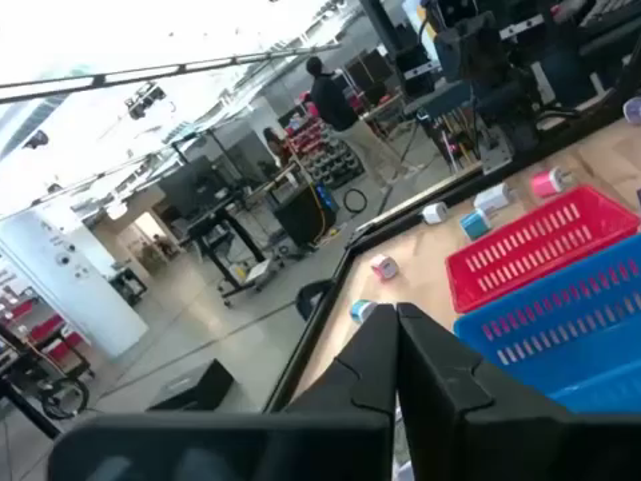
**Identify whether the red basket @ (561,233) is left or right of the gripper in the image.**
Right, I think.

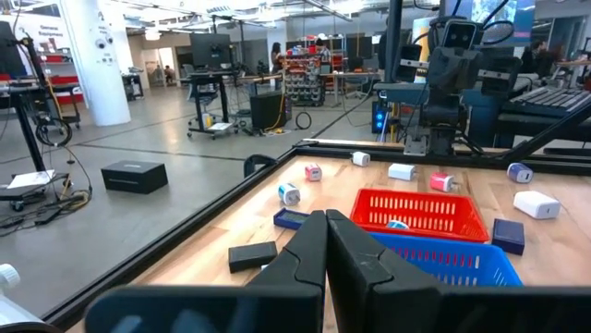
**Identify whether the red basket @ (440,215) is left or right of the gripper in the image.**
Right, I think.

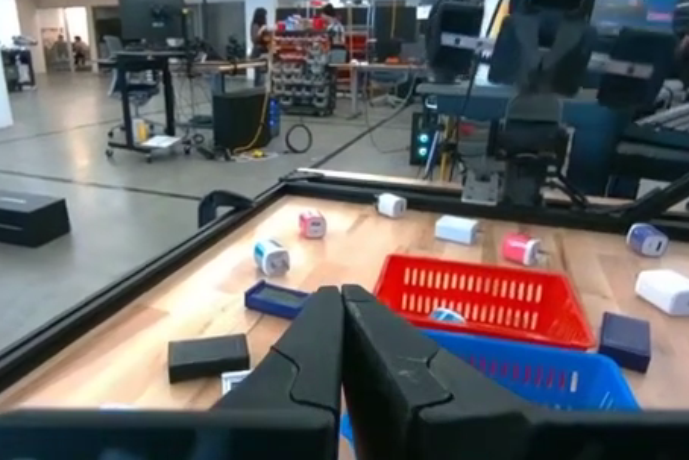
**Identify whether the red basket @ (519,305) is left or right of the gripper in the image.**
Right, I think.

